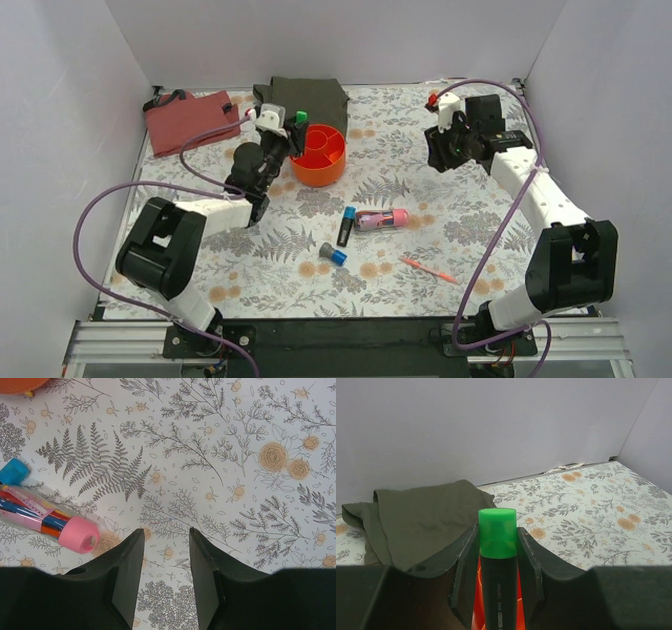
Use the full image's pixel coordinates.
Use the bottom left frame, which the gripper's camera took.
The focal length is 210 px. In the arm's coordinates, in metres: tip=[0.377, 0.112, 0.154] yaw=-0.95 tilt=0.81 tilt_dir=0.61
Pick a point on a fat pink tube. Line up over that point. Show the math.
Fat pink tube: pixel (63, 527)
Spot straight below the gripper: (166, 513)
Gap right in the image ~ -0.125 m
Gap up in the image ~ -0.014 m
Image right, in the arm's axes = (cos(yaw), sin(yaw)) = (cos(-0.95), sin(-0.95)) = (0.582, -0.813)
Image up, in the arm's axes = (-sin(yaw), cos(yaw)) = (0.813, 0.582)
Move = gap right * image right + gap up * image up = -0.125 * (0.582, -0.813) + (-0.014) * (0.813, 0.582) = (-0.084, 0.093) m
New position = tip + move = (0.377, 0.112) + (-0.084, 0.093) = (0.293, 0.205) m
Length of the move = sqrt((-0.084)**2 + 0.093**2) = 0.125 m
Lined up already (within 0.02 m)? 0.125 >= 0.02, so no
